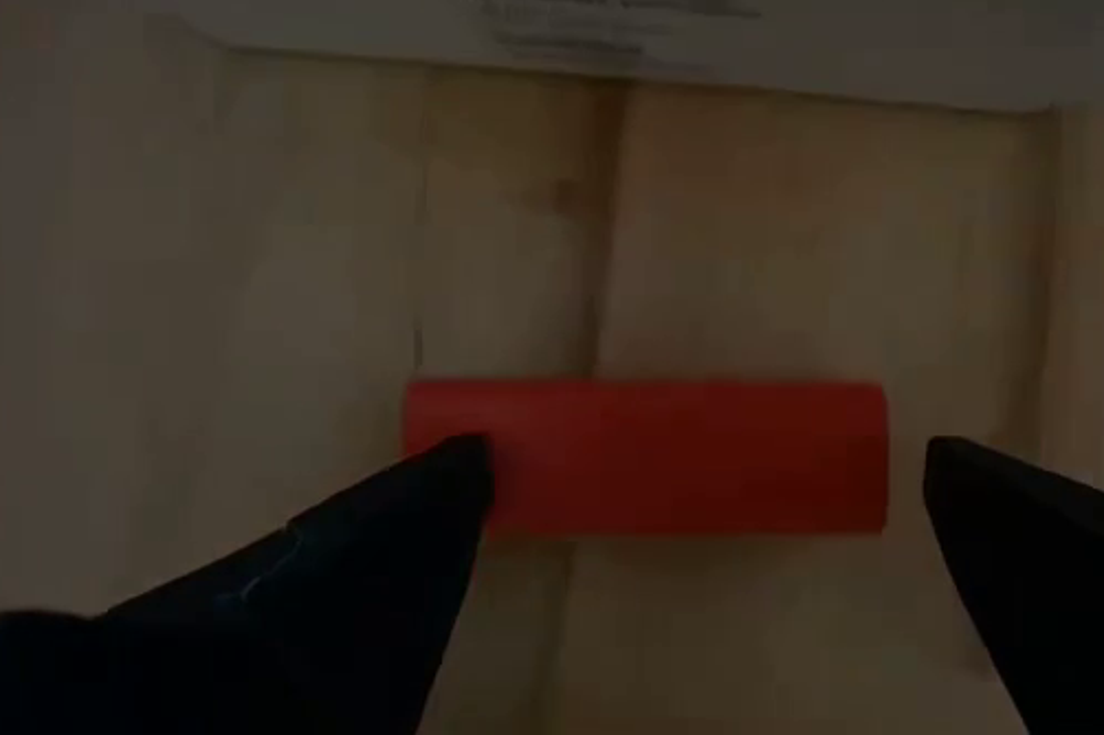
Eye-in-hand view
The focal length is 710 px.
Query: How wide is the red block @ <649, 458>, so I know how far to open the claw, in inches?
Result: 0.9
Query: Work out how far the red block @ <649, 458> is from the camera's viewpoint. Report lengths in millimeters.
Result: 106
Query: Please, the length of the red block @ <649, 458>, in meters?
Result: 0.058
